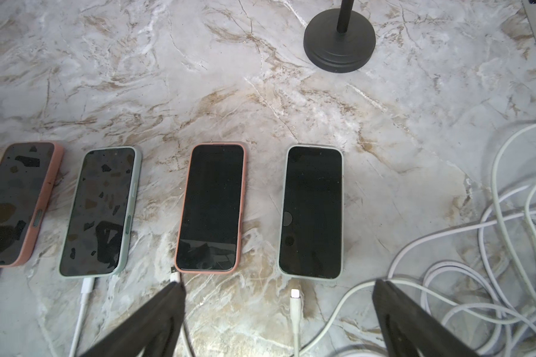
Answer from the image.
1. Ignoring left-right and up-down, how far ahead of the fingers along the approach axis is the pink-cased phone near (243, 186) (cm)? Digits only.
15.6
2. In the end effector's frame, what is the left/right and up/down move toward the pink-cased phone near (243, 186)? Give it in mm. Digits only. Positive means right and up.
-50, -34
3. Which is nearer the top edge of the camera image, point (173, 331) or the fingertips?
the fingertips
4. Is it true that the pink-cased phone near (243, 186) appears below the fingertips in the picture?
no
